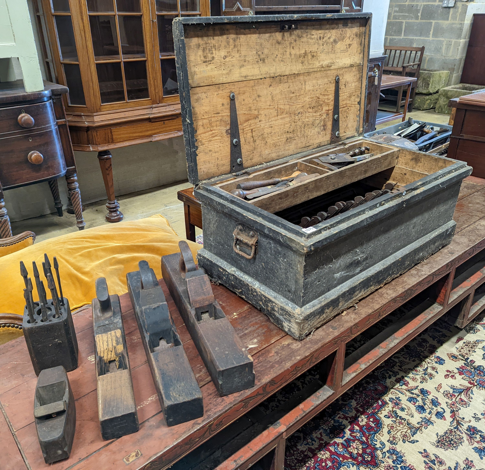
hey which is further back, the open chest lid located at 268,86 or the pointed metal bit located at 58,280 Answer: I think the open chest lid.
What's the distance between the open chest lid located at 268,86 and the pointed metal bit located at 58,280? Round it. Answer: Roughly 0.96 m.
